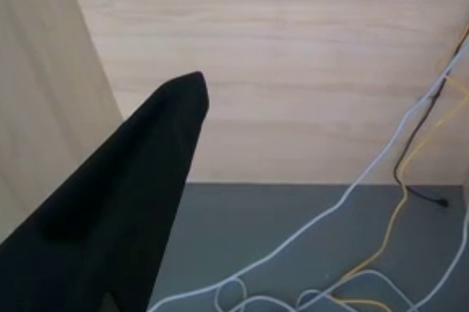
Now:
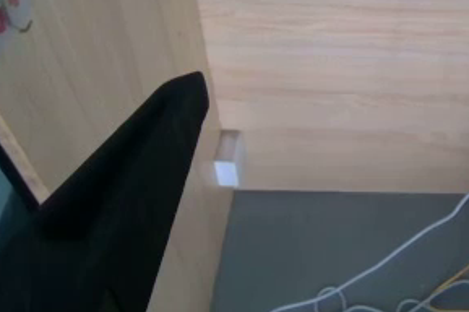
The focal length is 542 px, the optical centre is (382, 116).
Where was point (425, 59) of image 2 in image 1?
[312, 47]
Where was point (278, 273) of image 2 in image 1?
[184, 260]
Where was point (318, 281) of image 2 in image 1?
[223, 269]
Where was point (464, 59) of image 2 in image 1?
[351, 47]
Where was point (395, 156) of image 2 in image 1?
[303, 146]
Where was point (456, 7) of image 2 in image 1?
out of view
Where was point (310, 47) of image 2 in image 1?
[194, 35]
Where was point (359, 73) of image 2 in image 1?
[248, 62]
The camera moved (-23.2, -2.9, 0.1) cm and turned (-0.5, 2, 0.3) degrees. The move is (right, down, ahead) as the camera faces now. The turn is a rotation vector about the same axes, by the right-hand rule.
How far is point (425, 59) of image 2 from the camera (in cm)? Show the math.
Match in image 1: (312, 47)
Lens distortion: small
Without the rotation = (312, 47) rotated by (0.5, -2, -0.3) degrees = (292, 42)
Parallax in x = 292 − 425 = -133 px
Pixels from centre = 292 − 382 = -90 px
Depth = (focal length × move right − pixels from centre × move ahead) / parallax = (542 × (-23.2) − (-90) × 0.1) / (-133) = (-12574.4 − (-9)) / (-133) = -12565.4 / (-133) = 94.5 cm
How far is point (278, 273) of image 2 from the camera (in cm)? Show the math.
Match in image 1: (184, 260)
Lens distortion: small
Without the rotation = (184, 260) rotated by (0.5, -2, -0.3) degrees = (164, 258)
Parallax in x = 164 − 278 = -114 px
Pixels from centre = 164 − 382 = -218 px
Depth = (focal length × move right − pixels from centre × move ahead) / parallax = (542 × (-23.2) − (-218) × 0.1) / (-114) = (-12574.4 − (-21.8)) / (-114) = -12552.6 / (-114) = 110.1 cm
